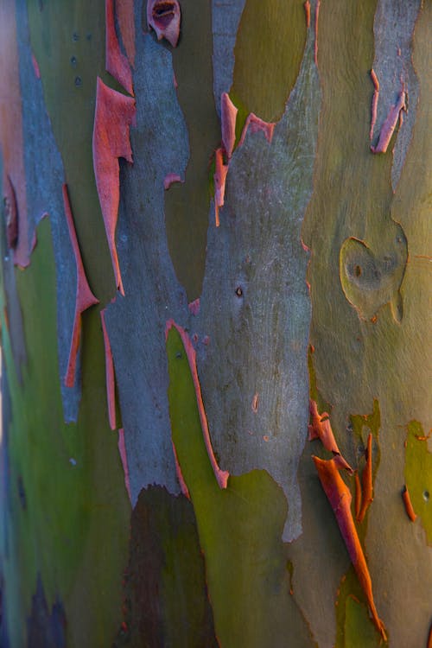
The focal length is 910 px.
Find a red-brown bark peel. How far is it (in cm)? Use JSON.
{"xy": [109, 156], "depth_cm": 56.1}
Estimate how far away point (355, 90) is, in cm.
53.4
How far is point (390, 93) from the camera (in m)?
0.537
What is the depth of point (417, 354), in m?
0.564
